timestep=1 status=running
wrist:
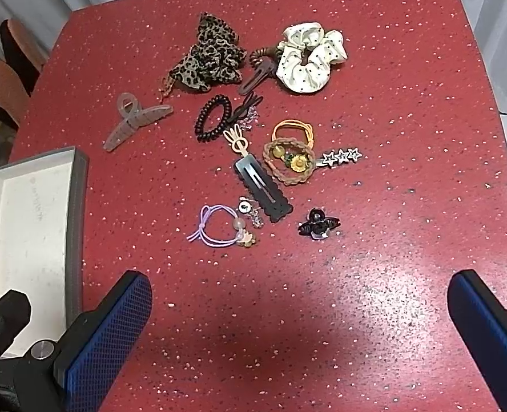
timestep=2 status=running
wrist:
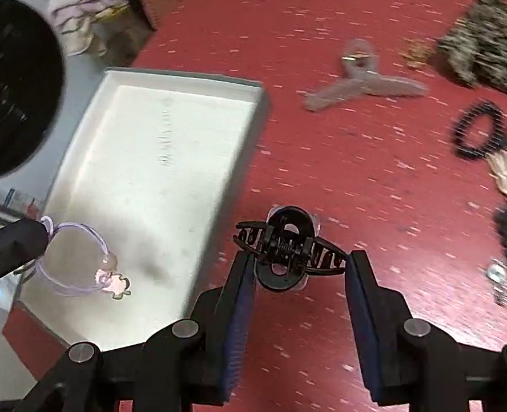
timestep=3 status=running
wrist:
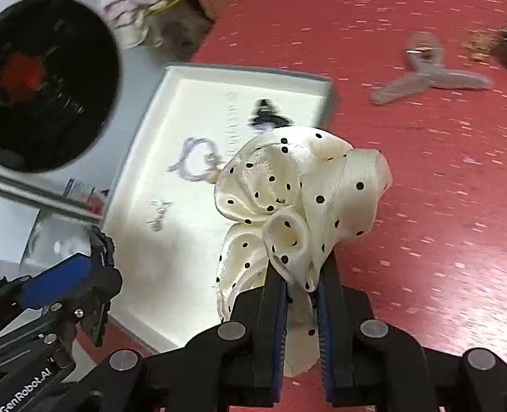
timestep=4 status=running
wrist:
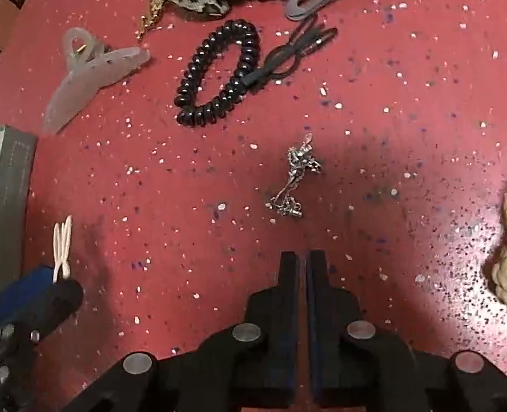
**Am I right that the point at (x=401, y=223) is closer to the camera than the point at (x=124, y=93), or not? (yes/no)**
yes

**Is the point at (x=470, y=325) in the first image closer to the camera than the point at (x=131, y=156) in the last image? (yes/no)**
yes

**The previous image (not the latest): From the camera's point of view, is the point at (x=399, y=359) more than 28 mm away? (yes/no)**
yes

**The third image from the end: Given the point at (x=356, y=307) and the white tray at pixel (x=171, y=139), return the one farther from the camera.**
the white tray at pixel (x=171, y=139)

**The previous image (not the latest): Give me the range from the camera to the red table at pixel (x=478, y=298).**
226 mm

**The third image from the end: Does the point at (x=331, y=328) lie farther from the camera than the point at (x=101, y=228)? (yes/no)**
no

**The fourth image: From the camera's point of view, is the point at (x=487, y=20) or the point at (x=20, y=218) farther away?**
the point at (x=20, y=218)

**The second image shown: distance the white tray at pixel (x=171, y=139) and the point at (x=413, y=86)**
236 mm

